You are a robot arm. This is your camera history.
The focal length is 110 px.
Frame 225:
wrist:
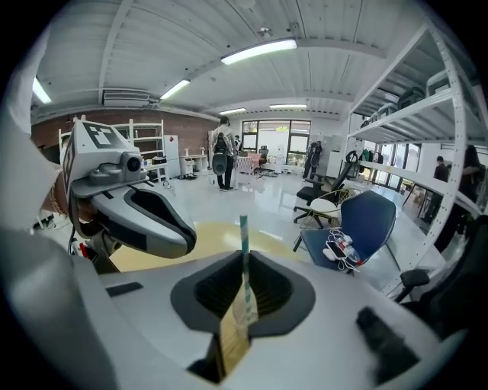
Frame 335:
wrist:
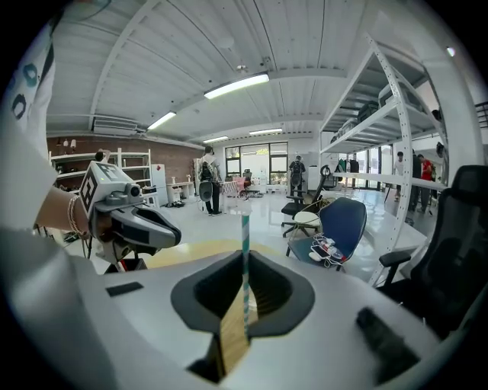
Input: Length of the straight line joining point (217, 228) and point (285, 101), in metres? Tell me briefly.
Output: 3.56 metres
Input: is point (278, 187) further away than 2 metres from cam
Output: Yes
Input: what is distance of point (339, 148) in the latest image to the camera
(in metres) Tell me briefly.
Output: Somewhere near 1.48 metres.
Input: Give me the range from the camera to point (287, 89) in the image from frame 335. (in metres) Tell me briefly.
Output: Around 2.01 metres.
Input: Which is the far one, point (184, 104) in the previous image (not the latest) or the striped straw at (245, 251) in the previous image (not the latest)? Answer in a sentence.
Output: Point (184, 104) in the previous image (not the latest) sits farther back.
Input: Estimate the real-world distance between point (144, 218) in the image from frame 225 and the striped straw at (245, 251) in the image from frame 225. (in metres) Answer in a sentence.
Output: They're about 0.09 metres apart.
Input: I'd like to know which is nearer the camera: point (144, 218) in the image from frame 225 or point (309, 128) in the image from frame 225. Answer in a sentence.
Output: I'd say point (144, 218) in the image from frame 225.
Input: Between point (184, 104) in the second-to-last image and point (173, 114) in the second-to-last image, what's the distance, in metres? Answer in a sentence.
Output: That's roughly 0.58 metres.
